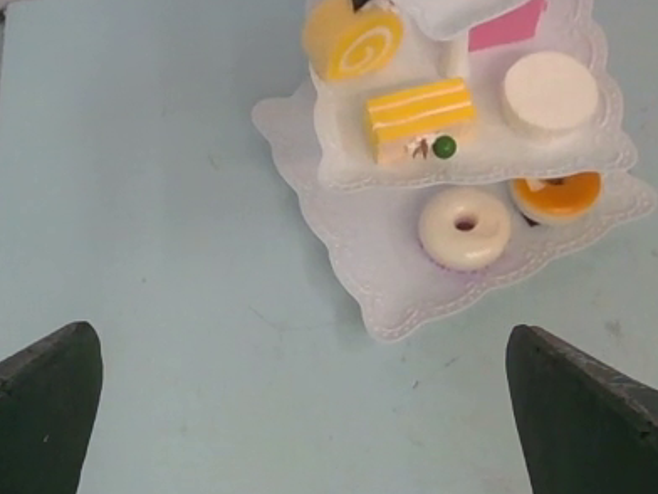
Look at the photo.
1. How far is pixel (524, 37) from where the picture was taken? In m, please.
0.489
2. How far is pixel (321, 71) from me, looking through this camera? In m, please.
0.465
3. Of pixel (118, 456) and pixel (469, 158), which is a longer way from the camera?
pixel (118, 456)
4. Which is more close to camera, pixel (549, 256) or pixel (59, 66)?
pixel (549, 256)
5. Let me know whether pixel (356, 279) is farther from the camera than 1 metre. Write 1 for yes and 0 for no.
0
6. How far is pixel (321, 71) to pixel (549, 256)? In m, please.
0.223
